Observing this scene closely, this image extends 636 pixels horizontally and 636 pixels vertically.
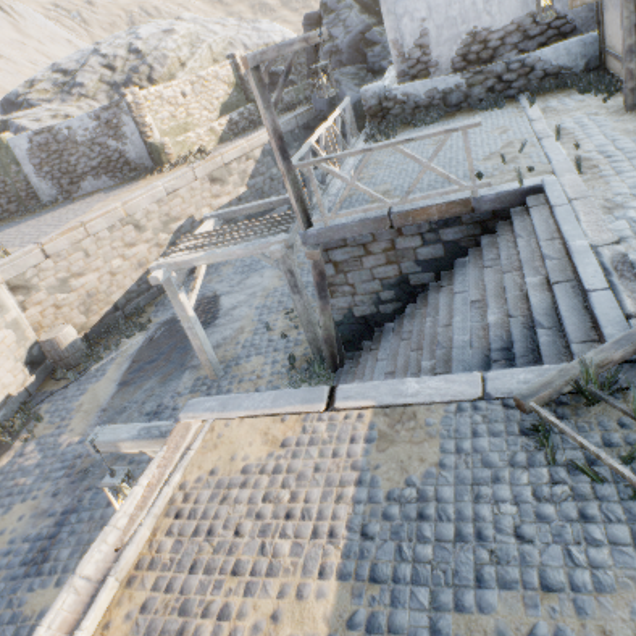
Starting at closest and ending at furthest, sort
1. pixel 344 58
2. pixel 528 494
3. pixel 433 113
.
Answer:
pixel 528 494 → pixel 433 113 → pixel 344 58

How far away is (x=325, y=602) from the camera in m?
3.29

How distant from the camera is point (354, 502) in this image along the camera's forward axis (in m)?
3.87

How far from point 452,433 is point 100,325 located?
14.9 metres

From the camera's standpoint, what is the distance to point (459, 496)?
364 cm

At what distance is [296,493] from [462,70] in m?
12.9

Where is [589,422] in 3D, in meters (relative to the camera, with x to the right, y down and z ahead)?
(1.98, 0.75, 3.83)

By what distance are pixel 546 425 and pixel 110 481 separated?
499 centimetres

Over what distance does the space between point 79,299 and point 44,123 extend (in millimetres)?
12186

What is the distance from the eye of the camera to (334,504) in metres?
3.91

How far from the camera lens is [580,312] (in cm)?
514

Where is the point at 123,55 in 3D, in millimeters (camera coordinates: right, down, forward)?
(-10957, -14811, 28237)

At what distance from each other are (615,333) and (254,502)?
334 centimetres

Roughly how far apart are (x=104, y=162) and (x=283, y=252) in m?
15.0

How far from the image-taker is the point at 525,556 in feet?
10.4

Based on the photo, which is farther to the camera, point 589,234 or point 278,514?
point 589,234

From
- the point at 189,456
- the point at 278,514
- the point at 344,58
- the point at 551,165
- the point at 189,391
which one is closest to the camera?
the point at 278,514

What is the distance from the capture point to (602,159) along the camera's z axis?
7831mm

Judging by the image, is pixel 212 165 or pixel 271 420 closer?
pixel 271 420

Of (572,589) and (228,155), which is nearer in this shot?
(572,589)

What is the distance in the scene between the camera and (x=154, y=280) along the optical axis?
34.7ft

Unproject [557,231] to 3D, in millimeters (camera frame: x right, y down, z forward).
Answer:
(3100, -1137, 6675)

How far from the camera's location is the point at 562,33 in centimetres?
1221
